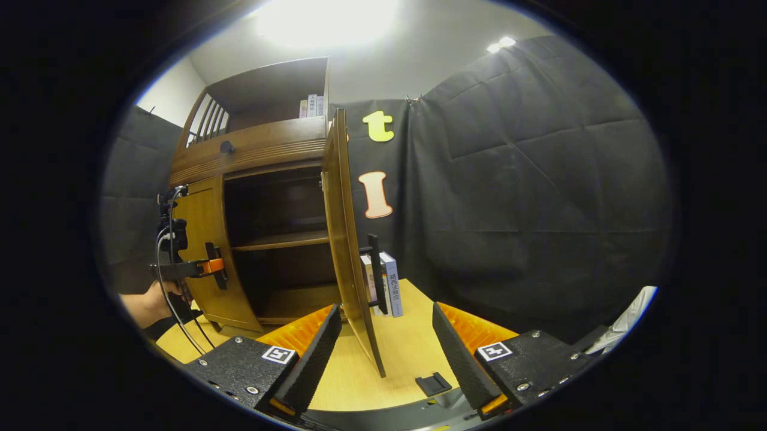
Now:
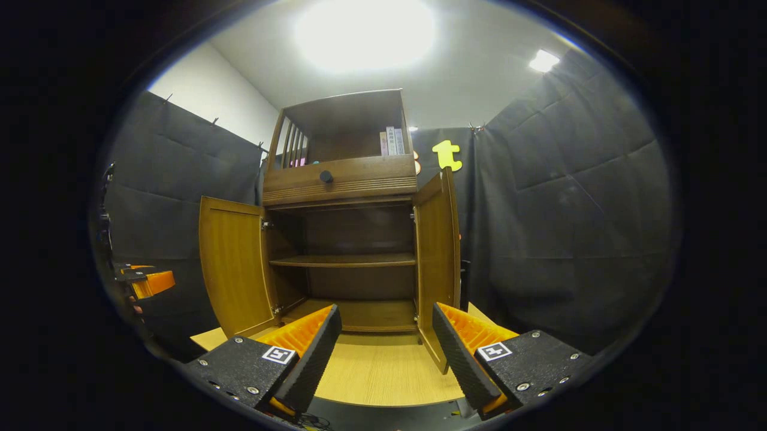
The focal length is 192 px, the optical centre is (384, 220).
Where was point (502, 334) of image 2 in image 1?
on the gripper
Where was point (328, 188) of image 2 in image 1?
[229, 160]
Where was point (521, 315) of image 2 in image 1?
[468, 295]
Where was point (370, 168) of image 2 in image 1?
[274, 134]
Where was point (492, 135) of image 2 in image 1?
[427, 105]
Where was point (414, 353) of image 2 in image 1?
[350, 347]
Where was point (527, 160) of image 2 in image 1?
[463, 129]
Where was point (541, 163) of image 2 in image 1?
[480, 132]
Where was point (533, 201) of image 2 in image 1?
[469, 170]
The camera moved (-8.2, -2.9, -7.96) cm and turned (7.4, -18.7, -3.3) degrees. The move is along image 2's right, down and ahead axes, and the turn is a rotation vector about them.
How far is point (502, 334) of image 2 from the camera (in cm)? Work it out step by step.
Match in image 1: it moves with the camera, so can't triangulate
Estimated depth ≈ 8.0 cm
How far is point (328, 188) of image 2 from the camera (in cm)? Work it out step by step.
Match in image 1: (229, 160)
Lens distortion: too large to triangulate
Estimated depth ≈ 58.3 cm
